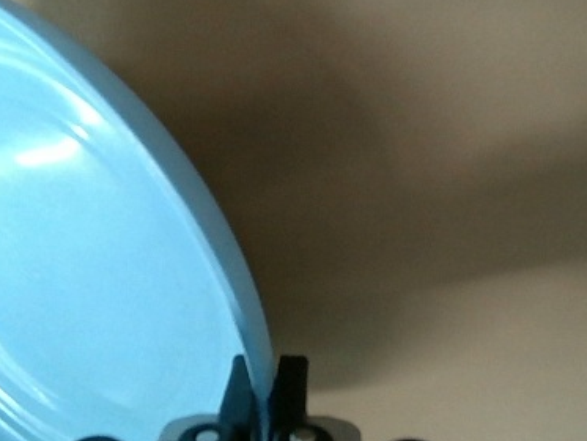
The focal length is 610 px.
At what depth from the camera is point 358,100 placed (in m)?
0.208

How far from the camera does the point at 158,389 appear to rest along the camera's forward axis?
0.681ft

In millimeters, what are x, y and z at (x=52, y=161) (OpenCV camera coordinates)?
(-82, -20, 210)

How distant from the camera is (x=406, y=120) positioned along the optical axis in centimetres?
20.5

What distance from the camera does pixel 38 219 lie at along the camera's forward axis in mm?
221

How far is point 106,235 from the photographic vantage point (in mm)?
209

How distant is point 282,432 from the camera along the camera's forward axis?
4.86 inches

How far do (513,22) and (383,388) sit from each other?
161 millimetres

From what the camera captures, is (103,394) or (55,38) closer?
(55,38)

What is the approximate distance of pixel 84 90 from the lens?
147 millimetres

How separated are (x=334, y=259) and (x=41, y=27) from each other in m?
0.138

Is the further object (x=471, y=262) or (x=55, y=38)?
(x=471, y=262)

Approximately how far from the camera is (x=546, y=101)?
18.8 cm

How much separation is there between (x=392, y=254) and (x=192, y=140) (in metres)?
0.089

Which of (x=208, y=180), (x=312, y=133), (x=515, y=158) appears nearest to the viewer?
(x=515, y=158)

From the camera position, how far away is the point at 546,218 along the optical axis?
8.02 inches

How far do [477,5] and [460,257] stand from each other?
3.54 inches

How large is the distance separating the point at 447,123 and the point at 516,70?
28 millimetres

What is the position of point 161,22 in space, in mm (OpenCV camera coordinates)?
(-48, -72, 219)

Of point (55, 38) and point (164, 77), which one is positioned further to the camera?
point (164, 77)

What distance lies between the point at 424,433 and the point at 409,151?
132 millimetres

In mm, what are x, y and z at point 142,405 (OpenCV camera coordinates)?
(-51, 62, 213)

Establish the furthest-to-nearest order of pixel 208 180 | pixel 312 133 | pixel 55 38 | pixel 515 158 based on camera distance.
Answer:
pixel 208 180 → pixel 312 133 → pixel 515 158 → pixel 55 38
